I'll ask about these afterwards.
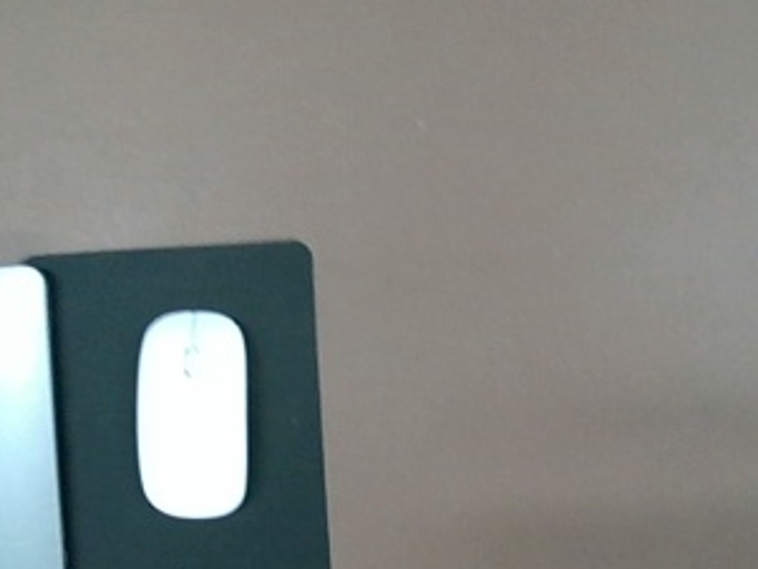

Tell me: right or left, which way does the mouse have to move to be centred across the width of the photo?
Right.

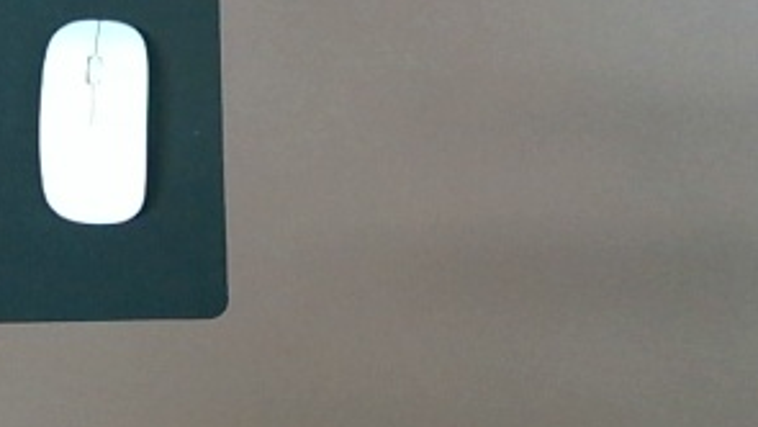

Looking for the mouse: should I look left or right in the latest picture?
Left.

